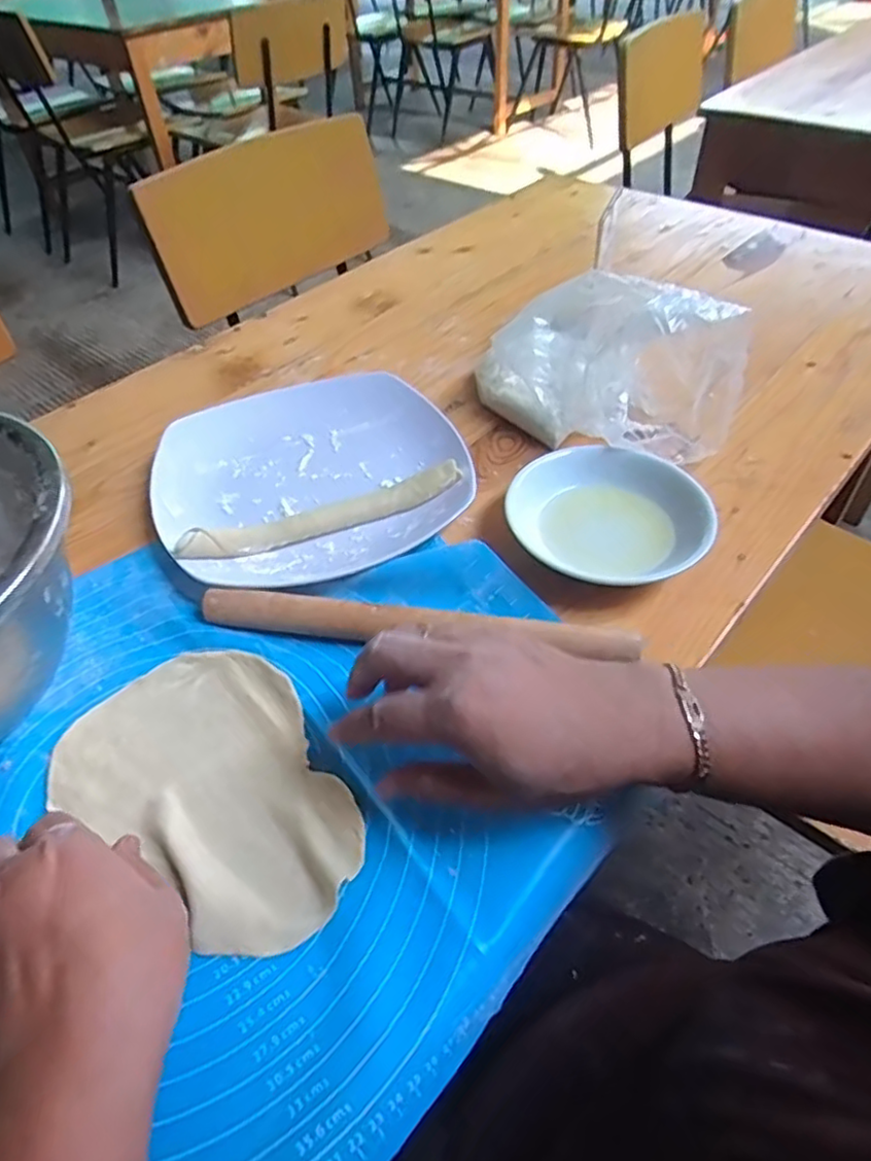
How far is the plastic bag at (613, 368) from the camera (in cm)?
54.1
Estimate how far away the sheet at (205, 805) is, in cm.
36.3
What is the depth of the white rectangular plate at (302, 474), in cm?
52.2
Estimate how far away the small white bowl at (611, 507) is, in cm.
46.4
